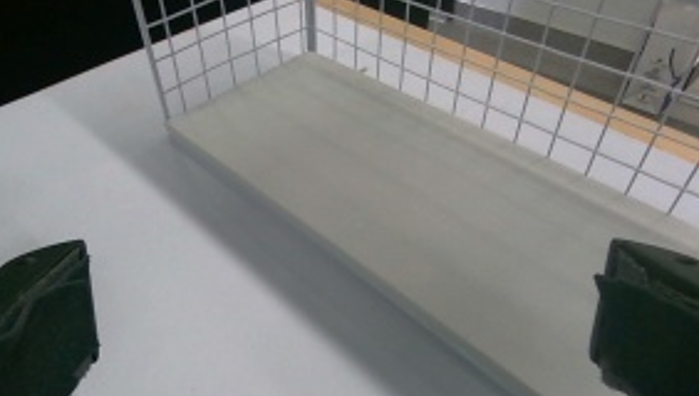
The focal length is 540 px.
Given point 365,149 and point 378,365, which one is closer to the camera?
point 378,365

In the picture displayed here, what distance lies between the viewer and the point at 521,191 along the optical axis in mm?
344

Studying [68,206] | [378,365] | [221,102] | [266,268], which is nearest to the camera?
[378,365]

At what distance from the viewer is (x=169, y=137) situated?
0.41 meters

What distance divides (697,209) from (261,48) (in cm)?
36.7

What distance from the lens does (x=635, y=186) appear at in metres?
0.36

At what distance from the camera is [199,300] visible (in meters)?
0.30

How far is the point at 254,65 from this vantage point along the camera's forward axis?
1.598 ft

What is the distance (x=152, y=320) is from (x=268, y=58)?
28.8 centimetres

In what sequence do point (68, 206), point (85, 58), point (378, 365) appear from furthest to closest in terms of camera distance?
point (85, 58) → point (68, 206) → point (378, 365)

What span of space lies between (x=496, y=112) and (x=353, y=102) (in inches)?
4.28

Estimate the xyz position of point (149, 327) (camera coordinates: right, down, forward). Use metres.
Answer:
(-0.111, 0.072, 0.285)

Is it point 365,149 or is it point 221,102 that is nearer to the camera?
point 365,149

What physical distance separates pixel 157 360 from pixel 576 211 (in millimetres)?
253

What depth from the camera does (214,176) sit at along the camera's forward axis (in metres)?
0.38

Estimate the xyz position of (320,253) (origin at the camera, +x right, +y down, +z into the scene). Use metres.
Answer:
(-0.018, 0.034, 0.325)

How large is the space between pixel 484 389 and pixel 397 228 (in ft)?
0.34

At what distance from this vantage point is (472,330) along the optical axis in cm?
26.8

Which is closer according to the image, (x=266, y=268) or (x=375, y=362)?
(x=375, y=362)

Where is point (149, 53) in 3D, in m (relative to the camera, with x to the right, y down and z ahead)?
(-0.142, -0.103, 0.376)

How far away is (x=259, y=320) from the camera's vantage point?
28.9 centimetres

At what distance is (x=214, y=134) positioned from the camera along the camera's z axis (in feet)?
1.29

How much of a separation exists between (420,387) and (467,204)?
12.2 cm
